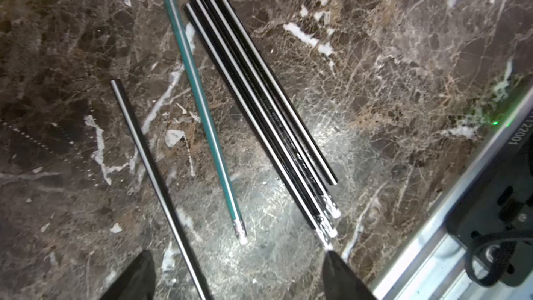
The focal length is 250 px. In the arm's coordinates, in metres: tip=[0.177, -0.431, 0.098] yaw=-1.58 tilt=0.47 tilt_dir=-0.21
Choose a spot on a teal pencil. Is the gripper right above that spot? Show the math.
Teal pencil: pixel (171, 5)
Spot straight below the gripper: (225, 197)
Offset right in the image ≈ -0.036 m
Offset up in the image ≈ 0.122 m
Image right, in the arm's axes = (cos(yaw), sin(yaw)) = (cos(-1.58), sin(-1.58)) = (-0.009, -1.000)
Image up, in the arm's axes = (-sin(yaw), cos(yaw)) = (1.000, -0.009)
Move = offset right * image right + offset up * image up = -0.036 * (-0.009, -1.000) + 0.122 * (1.000, -0.009) = (0.122, 0.035) m
New position = tip + move = (0.177, -0.431) + (0.122, 0.035) = (0.299, -0.396) m
Length of the move = sqrt(0.122^2 + 0.035^2) = 0.127 m
Lined up (within 0.02 m)? 0.127 >= 0.02, so no
